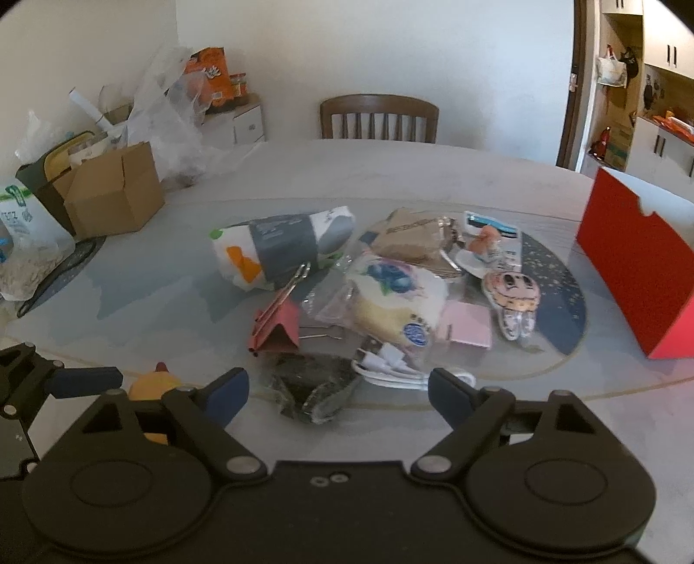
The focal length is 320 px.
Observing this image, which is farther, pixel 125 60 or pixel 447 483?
pixel 125 60

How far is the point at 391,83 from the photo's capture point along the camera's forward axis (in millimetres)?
1034

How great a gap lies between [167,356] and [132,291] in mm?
115

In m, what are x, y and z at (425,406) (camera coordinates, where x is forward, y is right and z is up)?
(0.190, 0.053, -0.069)

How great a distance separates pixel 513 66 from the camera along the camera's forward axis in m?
0.891

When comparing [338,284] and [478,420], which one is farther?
[338,284]

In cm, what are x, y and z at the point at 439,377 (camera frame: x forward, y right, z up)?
(11.7, 3.8, -3.1)

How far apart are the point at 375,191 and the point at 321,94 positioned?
941 millimetres

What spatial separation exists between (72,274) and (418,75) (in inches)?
49.10

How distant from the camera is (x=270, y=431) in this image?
181 millimetres

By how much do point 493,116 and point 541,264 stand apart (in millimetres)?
1104

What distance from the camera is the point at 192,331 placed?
24.4 centimetres

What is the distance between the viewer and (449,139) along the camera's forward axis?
1.159 m

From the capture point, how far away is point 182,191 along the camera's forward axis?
1.534 feet

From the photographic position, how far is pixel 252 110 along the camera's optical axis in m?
1.029

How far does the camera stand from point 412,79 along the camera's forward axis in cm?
101.2

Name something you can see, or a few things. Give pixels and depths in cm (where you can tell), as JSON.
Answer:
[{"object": "crumpled dark wrapper", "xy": [312, 391], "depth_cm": 17.0}, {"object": "coiled white cable", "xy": [391, 369]}, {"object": "yellow toy", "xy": [151, 385], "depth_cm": 14.6}, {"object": "red box", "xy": [633, 277]}]

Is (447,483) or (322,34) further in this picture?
(322,34)
